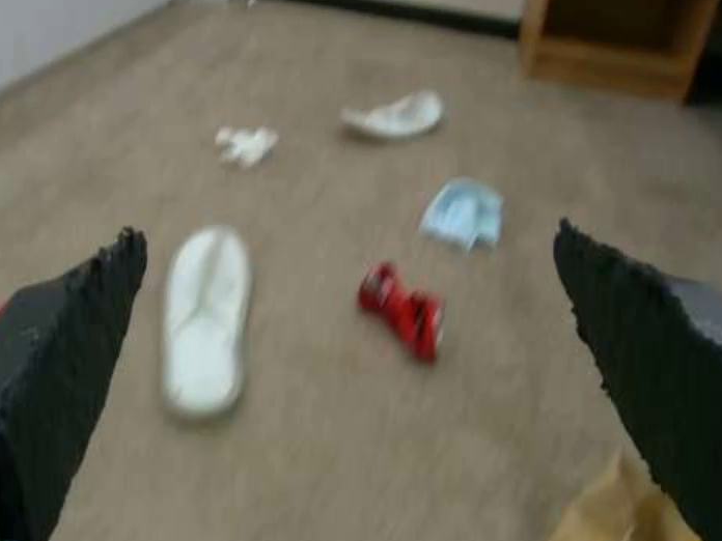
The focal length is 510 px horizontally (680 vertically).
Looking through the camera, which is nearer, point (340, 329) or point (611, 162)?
point (340, 329)

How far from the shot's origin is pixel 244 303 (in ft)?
2.071

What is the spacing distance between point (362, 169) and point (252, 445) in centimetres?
52.8

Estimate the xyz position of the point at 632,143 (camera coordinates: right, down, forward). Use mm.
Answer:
(596, -212, 1168)

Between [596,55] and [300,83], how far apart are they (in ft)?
2.601

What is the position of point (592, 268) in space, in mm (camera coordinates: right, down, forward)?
(49, 0, 112)

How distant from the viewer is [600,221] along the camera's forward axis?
914 millimetres

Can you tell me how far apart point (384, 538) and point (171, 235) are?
0.460m

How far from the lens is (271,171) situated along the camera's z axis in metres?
0.898

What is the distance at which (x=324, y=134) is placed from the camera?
1032mm

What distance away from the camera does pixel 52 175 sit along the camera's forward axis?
0.798m

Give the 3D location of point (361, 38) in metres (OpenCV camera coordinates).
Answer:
(-0.001, -0.528, 1.519)

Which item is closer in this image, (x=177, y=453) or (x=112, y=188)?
(x=177, y=453)

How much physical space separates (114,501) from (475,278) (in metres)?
0.518

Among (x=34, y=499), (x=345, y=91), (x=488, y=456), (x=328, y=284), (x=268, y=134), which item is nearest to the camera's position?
(x=34, y=499)

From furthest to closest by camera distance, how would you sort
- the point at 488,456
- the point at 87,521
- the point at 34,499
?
the point at 488,456, the point at 87,521, the point at 34,499

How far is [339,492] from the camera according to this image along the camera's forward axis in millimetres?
485

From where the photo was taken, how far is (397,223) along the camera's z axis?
2.715 feet

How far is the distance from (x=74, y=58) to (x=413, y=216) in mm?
915

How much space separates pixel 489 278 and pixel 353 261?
19.8cm

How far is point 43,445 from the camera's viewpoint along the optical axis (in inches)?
3.06

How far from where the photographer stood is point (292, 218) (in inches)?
31.48

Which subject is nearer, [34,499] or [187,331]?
[34,499]
